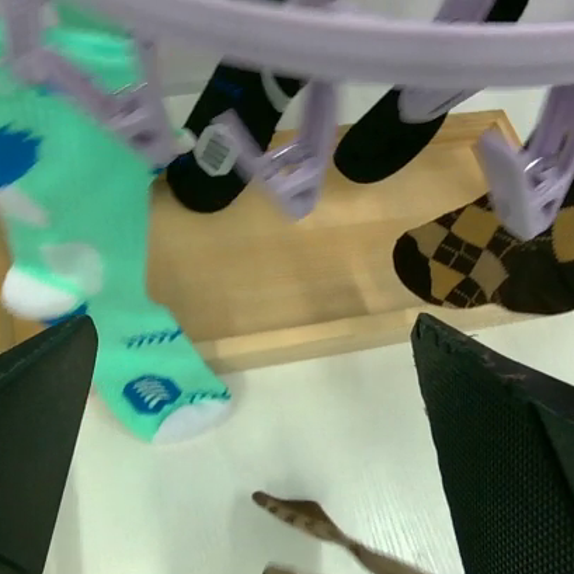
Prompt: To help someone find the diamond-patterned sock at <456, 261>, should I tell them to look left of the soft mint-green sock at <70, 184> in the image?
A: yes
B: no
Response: B: no

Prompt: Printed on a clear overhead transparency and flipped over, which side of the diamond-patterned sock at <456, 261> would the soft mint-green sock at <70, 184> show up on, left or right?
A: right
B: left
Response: A: right

